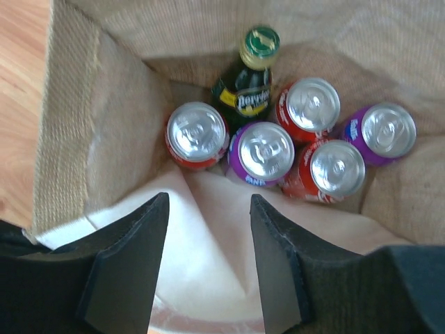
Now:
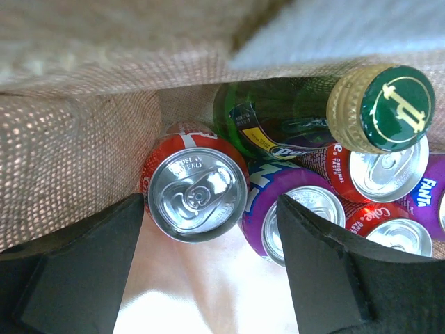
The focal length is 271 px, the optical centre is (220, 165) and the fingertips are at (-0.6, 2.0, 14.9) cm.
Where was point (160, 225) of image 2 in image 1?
[176, 150]
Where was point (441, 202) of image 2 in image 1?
[363, 131]
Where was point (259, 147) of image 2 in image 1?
[230, 107]
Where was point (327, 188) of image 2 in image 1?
[279, 127]
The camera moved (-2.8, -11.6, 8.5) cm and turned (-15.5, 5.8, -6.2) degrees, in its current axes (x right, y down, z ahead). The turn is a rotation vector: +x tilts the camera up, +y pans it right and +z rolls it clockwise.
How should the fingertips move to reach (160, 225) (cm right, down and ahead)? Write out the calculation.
Match in image 1: (176, 150)
Lens distortion: small
Without the rotation = (176, 150) rotated by (15.5, -5.8, 6.2) degrees = (150, 66)
Shift in y = 66 - 225 = -159 px
Pixels from centre = 66 - 165 = -99 px
Depth = (focal length · move down - pixels from centre · move ahead) / shift = (271 · (-11.6) - (-99) · 8.5) / (-159) = (-3143.6 - (-841.5)) / (-159) = -2302.1 / (-159) = 14.5 cm
Right of the camera = (x - centre x) · depth / focal length = (160 - 220) · 14.5 / 271 = -3.2 cm
Down from the camera = (y - centre y) · depth / focal length = (225 - 165) · 14.5 / 271 = 3.2 cm
From the fingertips = (right, down, depth) - fingertips = (-3.2, 3.2, 14.5) - (-0.6, 2.0, 14.9) = (-2.6, 1.2, -0.4) cm
If I closed now, would that point be between the fingertips? maybe
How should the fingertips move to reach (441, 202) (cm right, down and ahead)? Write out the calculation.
Match in image 1: (363, 131)
Lens distortion: small
Without the rotation = (363, 131) rotated by (15.5, -5.8, 6.2) degrees = (344, 71)
Shift in y = 71 - 202 = -131 px
Pixels from centre = 71 - 165 = -94 px
Depth = (focal length · move down - pixels from centre · move ahead) / shift = (271 · (-11.6) - (-94) · 8.5) / (-131) = (-3143.6 - (-799)) / (-131) = -2344.6 / (-131) = 17.9 cm
Right of the camera ≈ 14.8 cm
Down from the camera ≈ 2.5 cm
From the fingertips = (right, down, depth) - fingertips = (14.8, 2.5, 17.9) - (-0.6, 2.0, 14.9) = (15.4, 0.5, 3.0) cm
If I closed now, would that point be between the fingertips? no
